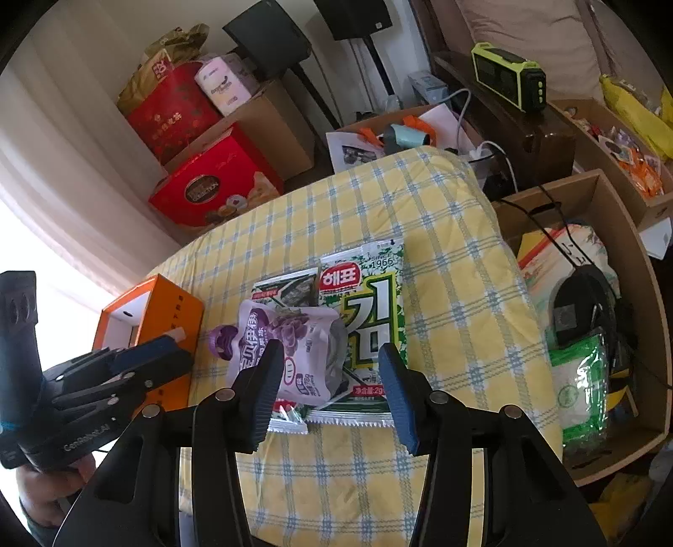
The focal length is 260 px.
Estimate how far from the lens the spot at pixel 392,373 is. 3.8 in
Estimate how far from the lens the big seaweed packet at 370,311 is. 7.3 in
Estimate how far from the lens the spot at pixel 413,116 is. 21.9 in
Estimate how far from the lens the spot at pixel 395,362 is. 4.0 in
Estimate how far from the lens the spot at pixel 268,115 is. 21.0 in
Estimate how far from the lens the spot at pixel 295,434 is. 6.8 in
